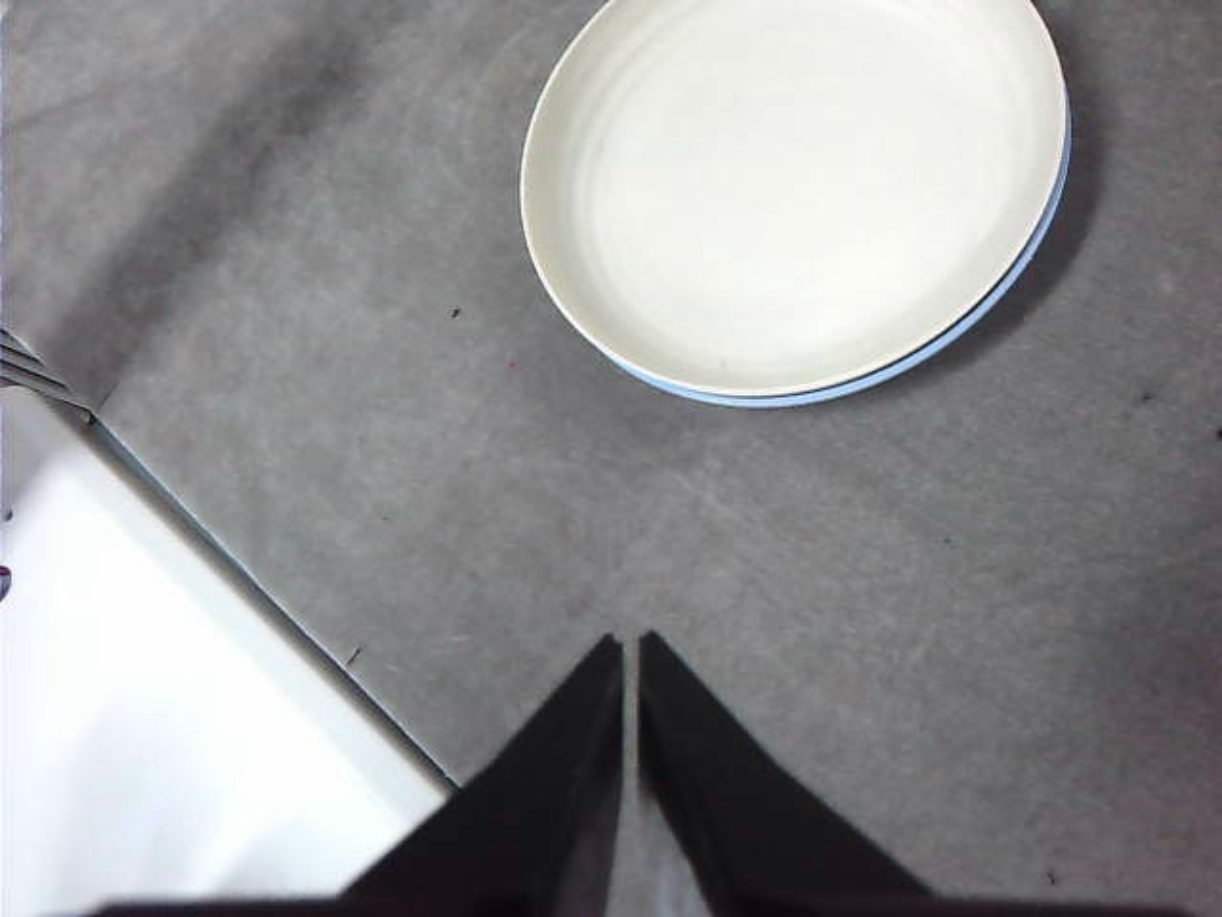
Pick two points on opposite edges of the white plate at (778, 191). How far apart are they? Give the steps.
Actual size ≈ 20.5 cm
Edge pixels: (522, 198), (1053, 198)
Size in pixels = 1053 − 522 = 531 px
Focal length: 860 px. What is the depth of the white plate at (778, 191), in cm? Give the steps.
Depth = focal length × actual size ÷ size in pixels = 860 × 20.5 ÷ 531 = 33.2 cm
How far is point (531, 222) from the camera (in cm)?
36.6
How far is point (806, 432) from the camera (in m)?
0.32
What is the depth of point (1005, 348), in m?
0.31
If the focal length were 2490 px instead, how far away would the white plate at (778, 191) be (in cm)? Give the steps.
Depth = focal length × actual size ÷ size in pixels = 2490 × 20.5 ÷ 531 = 96.1 cm
